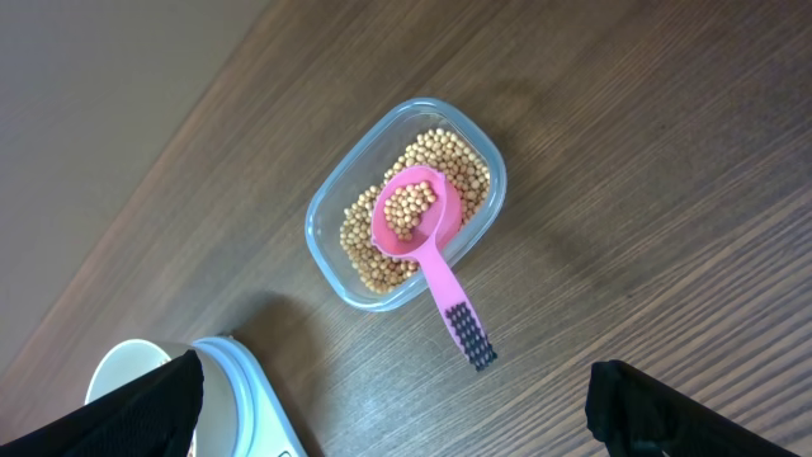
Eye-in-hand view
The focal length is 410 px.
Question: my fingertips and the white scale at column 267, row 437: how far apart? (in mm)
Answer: The distance from the fingertips to the white scale at column 267, row 437 is 373 mm.

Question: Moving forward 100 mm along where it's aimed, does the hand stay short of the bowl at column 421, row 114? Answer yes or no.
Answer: Yes.

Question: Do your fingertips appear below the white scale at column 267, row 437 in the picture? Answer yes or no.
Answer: No.

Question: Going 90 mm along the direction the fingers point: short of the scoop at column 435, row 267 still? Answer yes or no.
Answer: Yes.

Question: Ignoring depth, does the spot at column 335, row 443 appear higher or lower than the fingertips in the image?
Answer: The spot at column 335, row 443 is lower in the image.

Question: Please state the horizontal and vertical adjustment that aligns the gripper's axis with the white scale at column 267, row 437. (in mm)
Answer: The alignment correction needed for the white scale at column 267, row 437 in the tool frame is 133 mm to the left and 281 mm down.

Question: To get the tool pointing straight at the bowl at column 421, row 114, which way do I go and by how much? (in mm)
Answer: To face the bowl at column 421, row 114 head-on, the hand should translate 14 mm to the right and 19 mm up.

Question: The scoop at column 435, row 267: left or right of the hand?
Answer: For alignment with the scoop at column 435, row 267, the direction of travel is right.

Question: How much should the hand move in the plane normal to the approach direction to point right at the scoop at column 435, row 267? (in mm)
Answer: In gripper coordinates, pointing the fingers straight at the scoop at column 435, row 267 calls for a shift of 22 mm to the right and 67 mm down.

